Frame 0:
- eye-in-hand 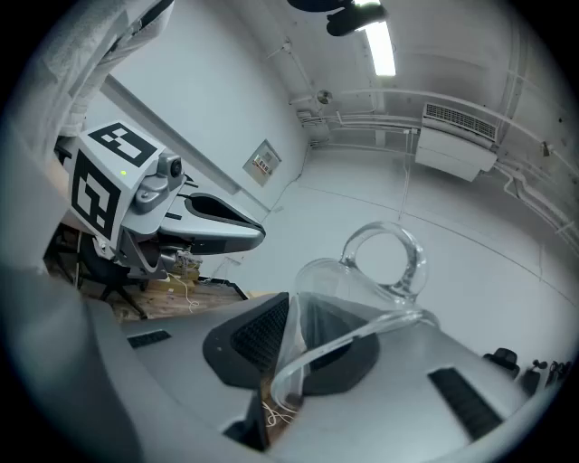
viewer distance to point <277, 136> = 1.74 m
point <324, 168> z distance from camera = 2.10 m
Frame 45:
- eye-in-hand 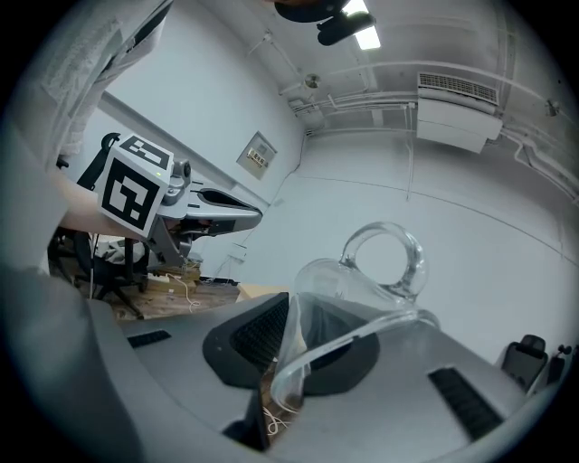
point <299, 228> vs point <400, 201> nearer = point <400, 201>
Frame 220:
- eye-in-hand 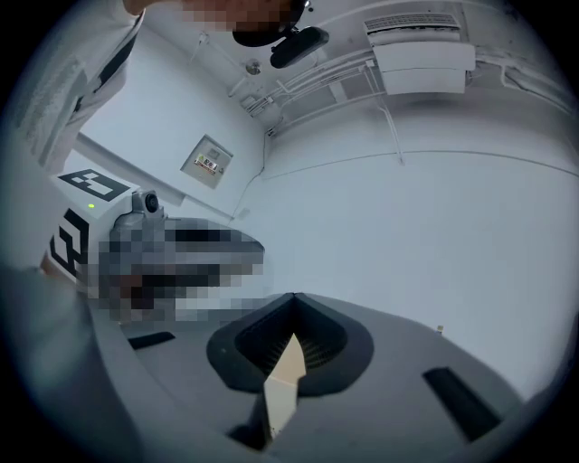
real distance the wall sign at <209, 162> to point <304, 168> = 1.13 m
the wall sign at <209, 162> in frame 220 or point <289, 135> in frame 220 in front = the wall sign at <209, 162> in frame 220
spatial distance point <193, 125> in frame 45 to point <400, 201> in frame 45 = 2.30 m
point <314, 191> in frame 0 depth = 2.02 m
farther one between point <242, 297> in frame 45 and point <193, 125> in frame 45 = point <193, 125> in frame 45
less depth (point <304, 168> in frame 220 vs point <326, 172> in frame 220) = point <326, 172> in frame 220
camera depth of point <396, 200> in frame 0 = 1.39 m
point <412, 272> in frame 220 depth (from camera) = 0.55 m
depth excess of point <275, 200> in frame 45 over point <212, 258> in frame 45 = 0.51 m
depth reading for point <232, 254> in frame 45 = 1.87 m
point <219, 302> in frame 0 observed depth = 1.48 m
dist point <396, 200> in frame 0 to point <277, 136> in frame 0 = 1.81 m
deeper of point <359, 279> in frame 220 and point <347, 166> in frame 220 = point <347, 166> in frame 220
